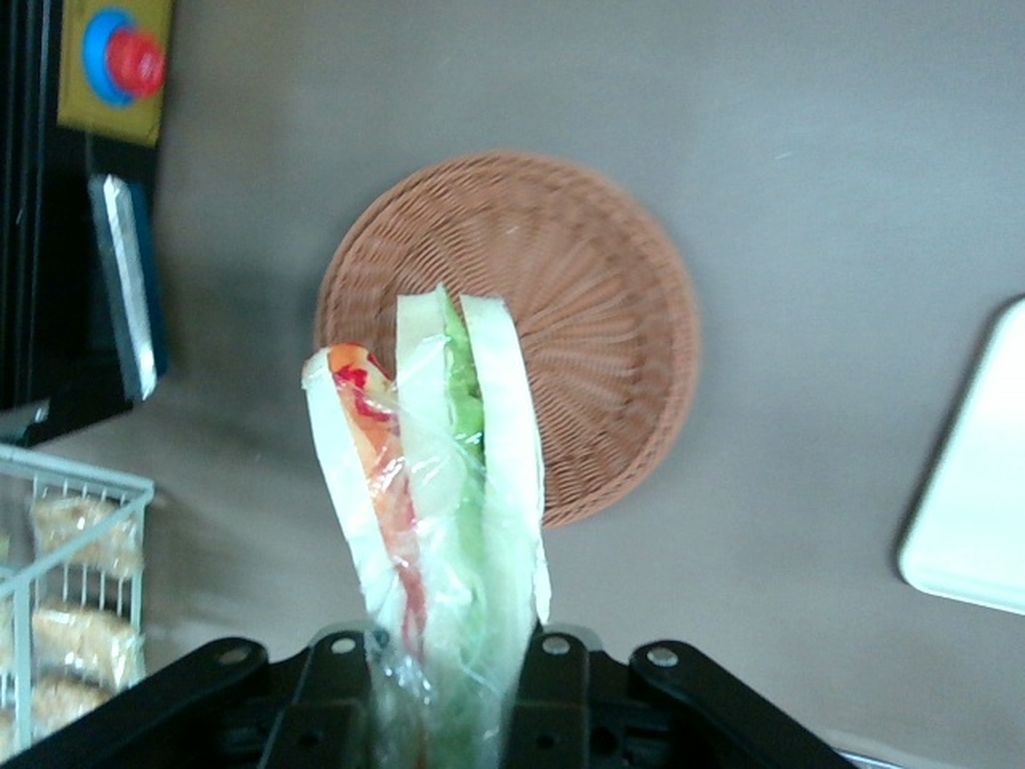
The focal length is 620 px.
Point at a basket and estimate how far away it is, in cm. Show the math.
Position in the image: (532, 231)
Edges: (380, 199), (678, 431)
Span in pixels = sqrt((678 - 380)^2 + (431 - 199)^2) = 378 px
Physical span: about 28.4 cm
Depth = focal length * physical span / span in pixels = 620 * 28.4 / 378 = 46.6 cm
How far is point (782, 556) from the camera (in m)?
0.551
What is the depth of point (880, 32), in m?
0.436
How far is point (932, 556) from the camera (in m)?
0.532
